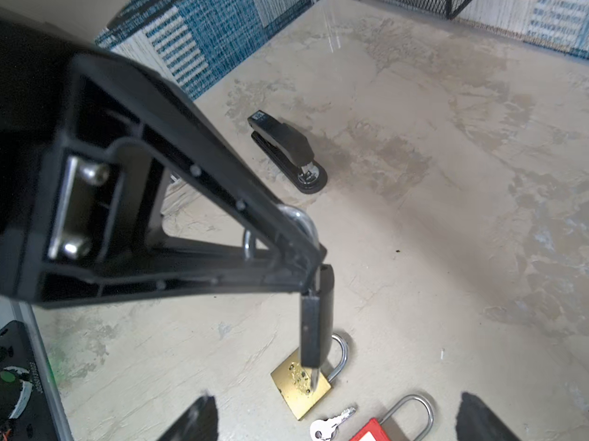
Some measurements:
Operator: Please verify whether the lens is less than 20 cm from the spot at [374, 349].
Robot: no
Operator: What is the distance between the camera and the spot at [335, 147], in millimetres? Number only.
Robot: 436
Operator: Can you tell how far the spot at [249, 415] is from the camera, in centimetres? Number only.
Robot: 29.8
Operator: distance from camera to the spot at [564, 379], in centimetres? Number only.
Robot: 22.2
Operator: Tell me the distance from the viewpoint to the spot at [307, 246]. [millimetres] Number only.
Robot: 107
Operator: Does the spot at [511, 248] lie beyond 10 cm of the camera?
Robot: yes
